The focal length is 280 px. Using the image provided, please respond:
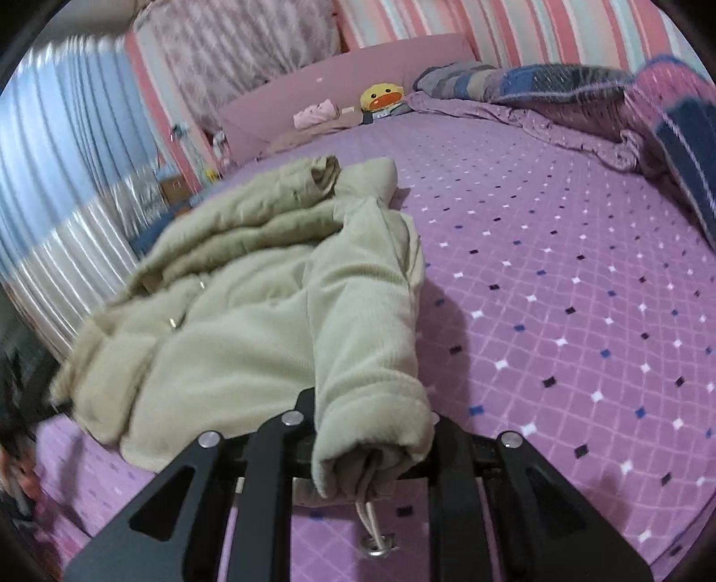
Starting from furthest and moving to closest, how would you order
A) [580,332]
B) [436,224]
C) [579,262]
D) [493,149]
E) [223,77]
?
1. [223,77]
2. [493,149]
3. [436,224]
4. [579,262]
5. [580,332]

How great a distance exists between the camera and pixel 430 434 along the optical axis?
0.212 feet

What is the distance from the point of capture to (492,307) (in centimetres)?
19.3

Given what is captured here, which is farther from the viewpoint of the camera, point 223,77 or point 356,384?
point 223,77

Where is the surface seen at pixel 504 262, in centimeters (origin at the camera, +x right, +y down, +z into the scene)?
(13.3, -3.1, 22.5)

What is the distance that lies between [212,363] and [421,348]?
5.86 inches

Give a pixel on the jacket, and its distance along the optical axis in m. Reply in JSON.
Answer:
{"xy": [233, 323], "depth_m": 0.190}

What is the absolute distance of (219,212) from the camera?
1.074 ft

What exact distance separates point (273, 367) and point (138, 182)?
2.60 metres

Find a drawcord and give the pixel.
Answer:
(371,514)

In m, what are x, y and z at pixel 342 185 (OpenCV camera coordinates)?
(-0.019, -0.140, 0.332)

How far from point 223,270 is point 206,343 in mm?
151

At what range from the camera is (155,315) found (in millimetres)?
281

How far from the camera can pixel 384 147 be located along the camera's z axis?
0.71 m

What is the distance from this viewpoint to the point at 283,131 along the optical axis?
1674 mm

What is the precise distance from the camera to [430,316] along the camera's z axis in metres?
0.21

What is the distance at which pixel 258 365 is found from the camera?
0.16 metres

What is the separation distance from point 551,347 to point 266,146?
2118mm

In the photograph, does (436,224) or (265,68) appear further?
(265,68)
